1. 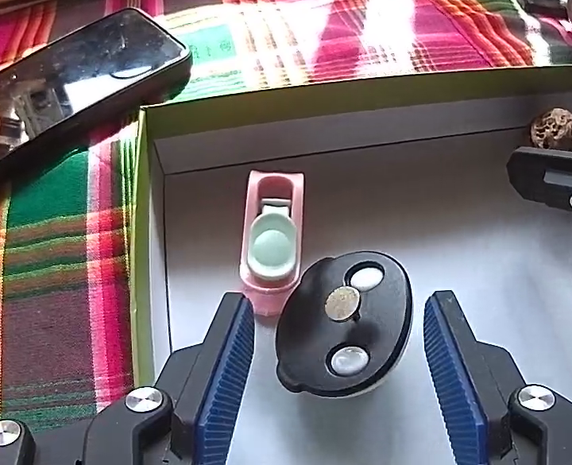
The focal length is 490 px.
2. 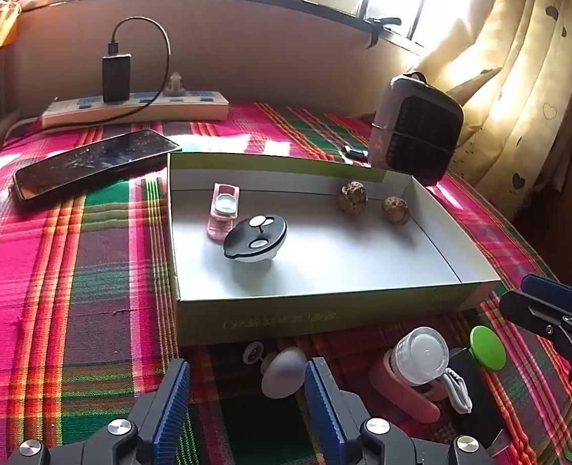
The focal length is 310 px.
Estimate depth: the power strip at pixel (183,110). 37.6 cm
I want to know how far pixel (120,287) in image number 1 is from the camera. 16.1 cm
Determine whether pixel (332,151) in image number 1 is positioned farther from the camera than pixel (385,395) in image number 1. Yes
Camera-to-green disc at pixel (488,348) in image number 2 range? 15.3 cm
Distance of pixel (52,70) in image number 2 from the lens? 38.2 cm
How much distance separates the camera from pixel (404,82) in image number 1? 16.6 cm
